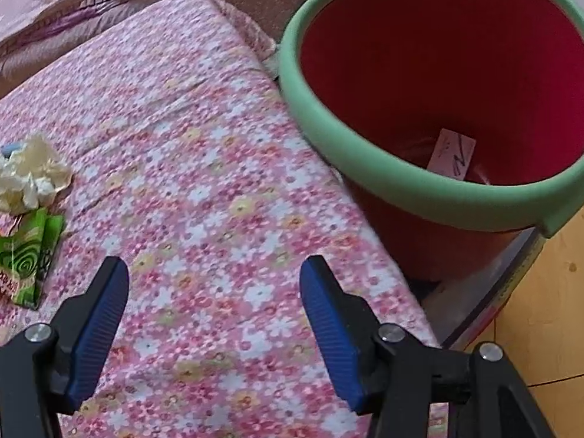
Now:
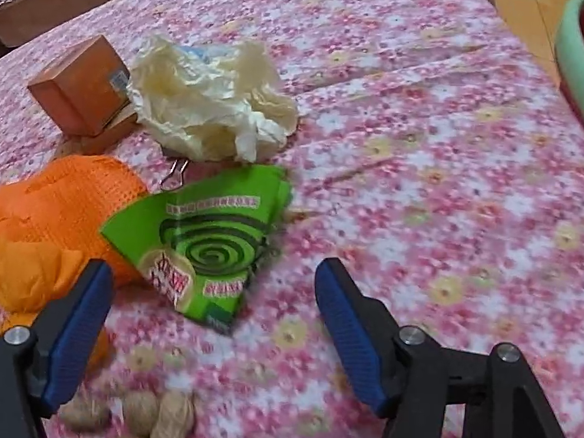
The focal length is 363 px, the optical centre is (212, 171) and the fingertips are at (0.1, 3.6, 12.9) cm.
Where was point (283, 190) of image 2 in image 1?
[57, 221]
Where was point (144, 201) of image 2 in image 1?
out of view
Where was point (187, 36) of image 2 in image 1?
[29, 130]
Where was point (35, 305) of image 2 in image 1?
out of view
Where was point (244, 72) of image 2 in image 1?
[30, 156]
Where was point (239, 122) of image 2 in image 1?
[23, 187]
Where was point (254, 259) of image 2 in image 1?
[41, 263]
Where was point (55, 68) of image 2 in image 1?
out of view
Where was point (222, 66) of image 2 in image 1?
[15, 156]
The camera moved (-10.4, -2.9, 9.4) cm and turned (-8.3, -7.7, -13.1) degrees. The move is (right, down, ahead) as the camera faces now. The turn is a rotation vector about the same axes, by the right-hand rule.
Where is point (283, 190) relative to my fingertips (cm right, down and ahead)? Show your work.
Match in image 1: (57, 221)
Lens distortion: too large to triangulate
Estimated depth ≈ 14.3 cm
Right of the camera = (x - centre x) · depth / focal length = (283 - 212) · 14.3 / 363 = 2.8 cm
Down from the camera = (y - centre y) · depth / focal length = (190 - 171) · 14.3 / 363 = 0.7 cm
From the fingertips = (right, down, depth) - fingertips = (2.8, 0.7, 14.3) - (0.1, 3.6, 12.9) = (2.7, -2.9, 1.4) cm
If I closed now, would that point be between the fingertips? no
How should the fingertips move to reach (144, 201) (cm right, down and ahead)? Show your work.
Match in image 1: out of view, so can't triangulate
Estimated depth ≈ 14.2 cm
Right of the camera = (x - centre x) · depth / focal length = (144 - 212) · 14.2 / 363 = -2.7 cm
Down from the camera = (y - centre y) · depth / focal length = (201 - 171) · 14.2 / 363 = 1.2 cm
From the fingertips = (right, down, depth) - fingertips = (-2.7, 1.2, 14.2) - (0.1, 3.6, 12.9) = (-2.8, -2.4, 1.3) cm
If I closed now, would that point be between the fingertips? no
